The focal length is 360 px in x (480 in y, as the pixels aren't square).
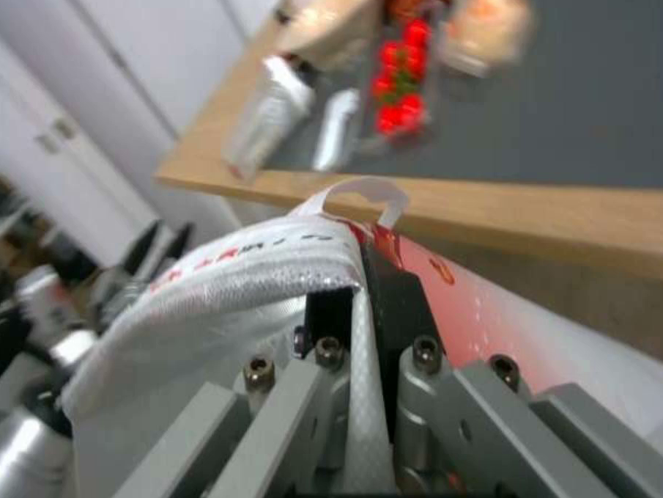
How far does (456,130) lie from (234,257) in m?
0.280

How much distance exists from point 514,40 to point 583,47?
6.9cm

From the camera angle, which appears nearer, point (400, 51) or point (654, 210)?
point (654, 210)

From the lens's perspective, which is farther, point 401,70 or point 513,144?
point 401,70

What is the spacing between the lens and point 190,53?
1.300 metres

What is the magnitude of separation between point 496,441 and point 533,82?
0.330m

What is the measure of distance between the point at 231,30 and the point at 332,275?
4.689ft

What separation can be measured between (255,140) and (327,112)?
0.361 feet

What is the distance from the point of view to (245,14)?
1247mm

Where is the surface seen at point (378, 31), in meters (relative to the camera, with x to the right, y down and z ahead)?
(0.070, -0.247, 0.537)

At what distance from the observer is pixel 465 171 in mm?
316

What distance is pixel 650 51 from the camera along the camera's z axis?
27.5 centimetres

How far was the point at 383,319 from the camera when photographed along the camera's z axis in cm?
10.6

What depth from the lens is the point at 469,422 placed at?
0.076 meters

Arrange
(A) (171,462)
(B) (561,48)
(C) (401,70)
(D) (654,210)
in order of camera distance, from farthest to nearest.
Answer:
1. (C) (401,70)
2. (B) (561,48)
3. (D) (654,210)
4. (A) (171,462)

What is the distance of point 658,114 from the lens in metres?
0.247

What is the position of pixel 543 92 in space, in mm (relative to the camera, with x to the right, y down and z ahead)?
(186, -103, 313)

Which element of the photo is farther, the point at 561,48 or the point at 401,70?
the point at 401,70

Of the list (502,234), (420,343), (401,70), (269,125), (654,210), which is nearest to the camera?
(420,343)

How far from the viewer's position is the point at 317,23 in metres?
0.602

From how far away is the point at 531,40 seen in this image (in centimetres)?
35.4

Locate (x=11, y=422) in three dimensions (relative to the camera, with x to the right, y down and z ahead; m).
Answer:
(-0.278, 0.113, 0.301)

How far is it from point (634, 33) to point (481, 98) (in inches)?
4.64
